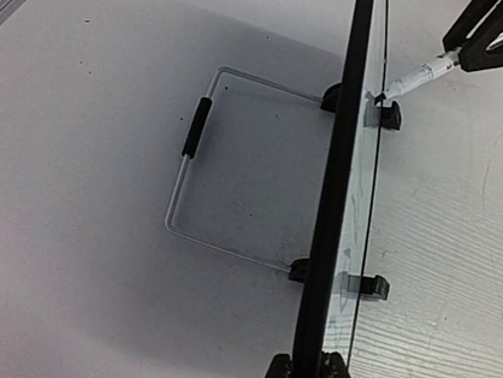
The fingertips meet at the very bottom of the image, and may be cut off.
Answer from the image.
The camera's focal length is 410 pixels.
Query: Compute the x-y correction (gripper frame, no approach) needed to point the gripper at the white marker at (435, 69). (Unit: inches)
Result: right: 2.6 in / up: 1.6 in
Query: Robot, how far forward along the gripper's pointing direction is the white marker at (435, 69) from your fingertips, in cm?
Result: about 14.7 cm
